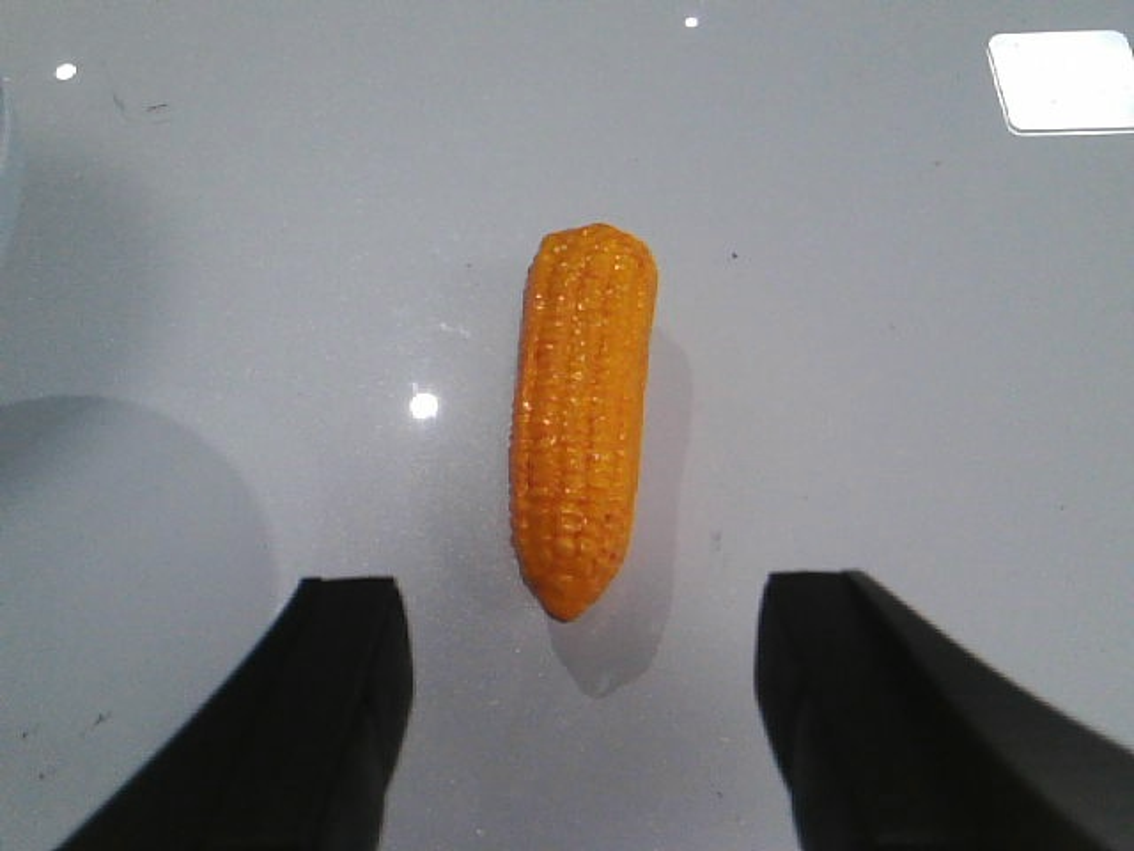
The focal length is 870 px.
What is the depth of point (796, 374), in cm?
31.5
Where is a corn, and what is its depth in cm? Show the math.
Pixel: (592, 275)
Edge pixels: (558, 617), (597, 224)
Size in the image = √((597 - 558)² + (617 - 224)²) = 395 px
Actual size ≈ 13.3 cm
Distance = focal length × actual size / size in the image = 870 × 13.3 / 395 = 29.3 cm
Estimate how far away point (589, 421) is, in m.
0.266
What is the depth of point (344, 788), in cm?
7.9
